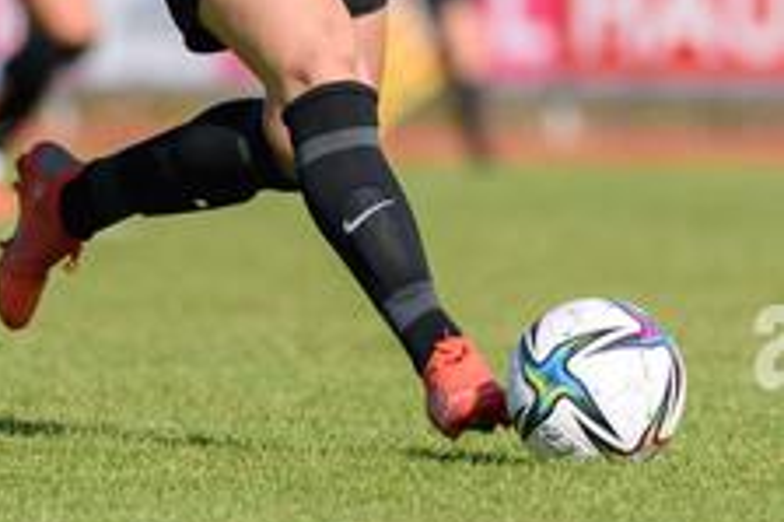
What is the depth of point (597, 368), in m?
6.39
